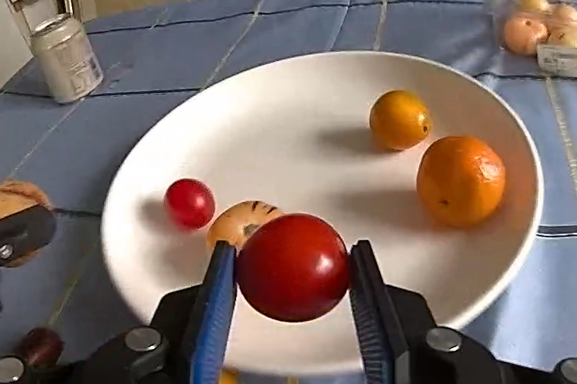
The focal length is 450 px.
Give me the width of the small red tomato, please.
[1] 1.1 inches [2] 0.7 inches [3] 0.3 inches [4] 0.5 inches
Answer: 1
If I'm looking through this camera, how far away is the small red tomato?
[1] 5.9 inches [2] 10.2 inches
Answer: 2
